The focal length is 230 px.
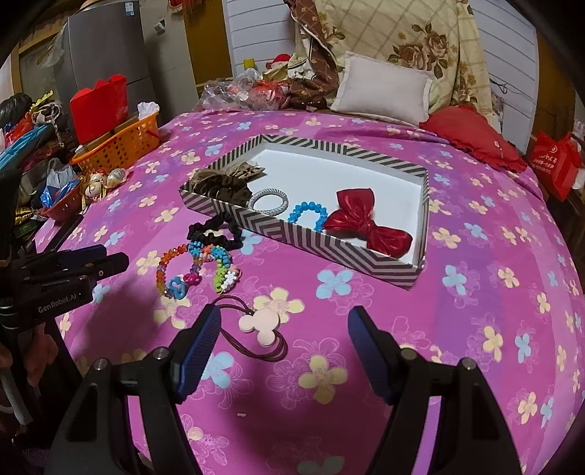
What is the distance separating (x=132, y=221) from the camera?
325mm

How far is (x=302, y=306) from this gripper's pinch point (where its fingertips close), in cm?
7.5

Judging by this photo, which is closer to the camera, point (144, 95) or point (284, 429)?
point (284, 429)

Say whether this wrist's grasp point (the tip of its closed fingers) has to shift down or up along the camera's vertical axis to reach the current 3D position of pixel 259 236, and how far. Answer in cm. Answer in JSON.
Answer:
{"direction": "up", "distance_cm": 5.2}

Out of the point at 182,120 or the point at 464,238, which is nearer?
the point at 464,238

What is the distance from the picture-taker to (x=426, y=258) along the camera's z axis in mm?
220

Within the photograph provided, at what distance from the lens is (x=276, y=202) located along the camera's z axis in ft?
1.006

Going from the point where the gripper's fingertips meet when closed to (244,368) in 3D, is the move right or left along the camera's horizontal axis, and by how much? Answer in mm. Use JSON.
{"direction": "left", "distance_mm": 32}

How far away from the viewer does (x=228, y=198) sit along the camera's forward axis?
0.995 feet

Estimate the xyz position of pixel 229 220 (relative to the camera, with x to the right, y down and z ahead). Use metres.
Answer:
(-0.063, -0.035, 0.261)

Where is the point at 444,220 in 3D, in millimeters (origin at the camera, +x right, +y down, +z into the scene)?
(236, -43, 261)

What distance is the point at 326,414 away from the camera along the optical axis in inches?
5.22

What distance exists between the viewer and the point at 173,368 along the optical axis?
0.216 feet

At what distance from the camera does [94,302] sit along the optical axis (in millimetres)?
214

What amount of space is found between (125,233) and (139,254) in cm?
8.0

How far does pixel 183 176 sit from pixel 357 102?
0.737 m

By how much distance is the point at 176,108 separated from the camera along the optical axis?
1.373 metres

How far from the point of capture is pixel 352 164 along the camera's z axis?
36.1 centimetres

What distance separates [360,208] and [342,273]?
8.2 cm

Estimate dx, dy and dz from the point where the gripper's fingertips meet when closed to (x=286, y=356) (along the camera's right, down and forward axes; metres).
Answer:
(0.003, 0.051, 0.040)

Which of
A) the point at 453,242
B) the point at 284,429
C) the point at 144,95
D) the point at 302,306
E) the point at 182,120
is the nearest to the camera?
the point at 284,429

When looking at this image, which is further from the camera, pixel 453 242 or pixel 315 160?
pixel 315 160

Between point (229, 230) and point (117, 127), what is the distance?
57.8cm

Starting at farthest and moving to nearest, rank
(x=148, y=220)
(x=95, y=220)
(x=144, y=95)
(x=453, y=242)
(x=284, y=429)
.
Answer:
(x=144, y=95) → (x=95, y=220) → (x=148, y=220) → (x=453, y=242) → (x=284, y=429)

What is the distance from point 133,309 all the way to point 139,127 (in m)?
0.591

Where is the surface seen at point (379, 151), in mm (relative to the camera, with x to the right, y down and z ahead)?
(208, -211, 415)

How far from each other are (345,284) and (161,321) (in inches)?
7.48
